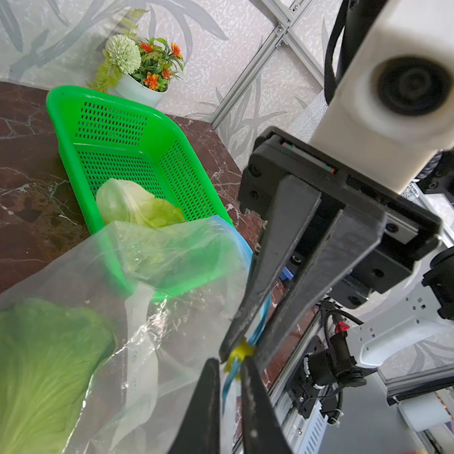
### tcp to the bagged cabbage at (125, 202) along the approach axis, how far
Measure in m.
0.296

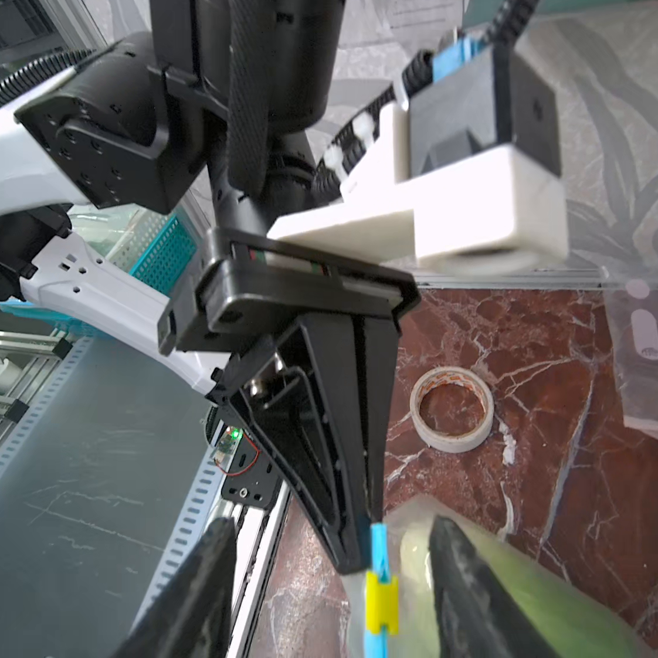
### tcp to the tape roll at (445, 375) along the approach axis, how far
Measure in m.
0.344

